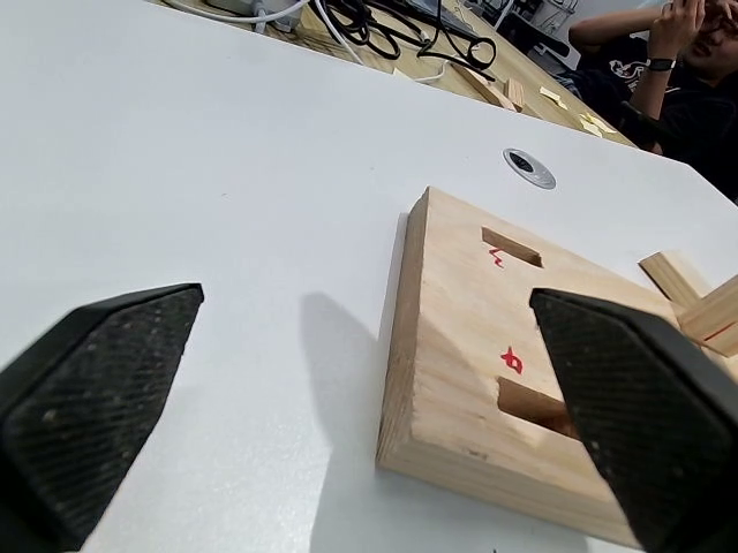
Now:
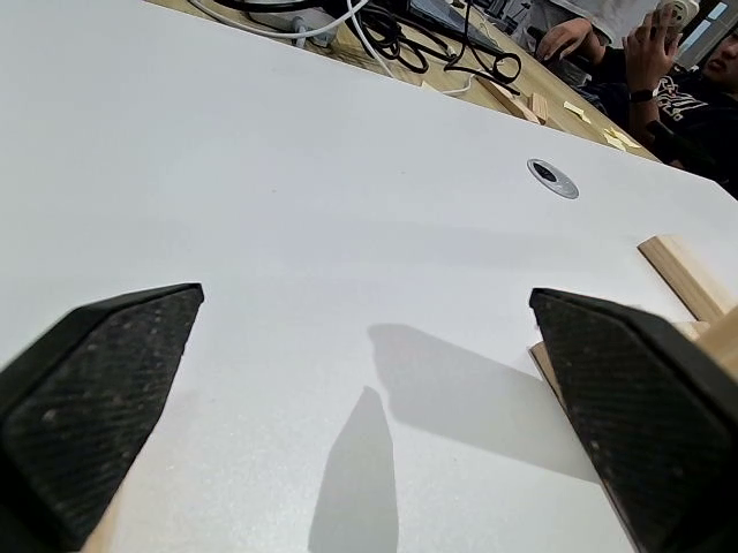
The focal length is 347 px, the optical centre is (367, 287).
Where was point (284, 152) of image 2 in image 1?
[241, 150]
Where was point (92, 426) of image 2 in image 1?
on the gripper
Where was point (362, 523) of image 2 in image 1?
out of view
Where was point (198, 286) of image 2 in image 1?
on the gripper
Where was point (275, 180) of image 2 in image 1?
[230, 182]
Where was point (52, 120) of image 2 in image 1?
out of view
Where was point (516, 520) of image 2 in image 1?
out of view
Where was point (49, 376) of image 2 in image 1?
on the gripper
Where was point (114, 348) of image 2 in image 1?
on the gripper
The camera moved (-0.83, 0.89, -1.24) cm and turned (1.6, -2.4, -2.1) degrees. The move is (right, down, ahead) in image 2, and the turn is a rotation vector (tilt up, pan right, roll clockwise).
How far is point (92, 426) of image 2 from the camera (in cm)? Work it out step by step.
Match in image 1: it moves with the camera, so can't triangulate
Estimated depth ≈ 6.1 cm
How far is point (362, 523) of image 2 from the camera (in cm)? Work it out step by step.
Match in image 1: out of view, so can't triangulate
Estimated depth ≈ 10.9 cm
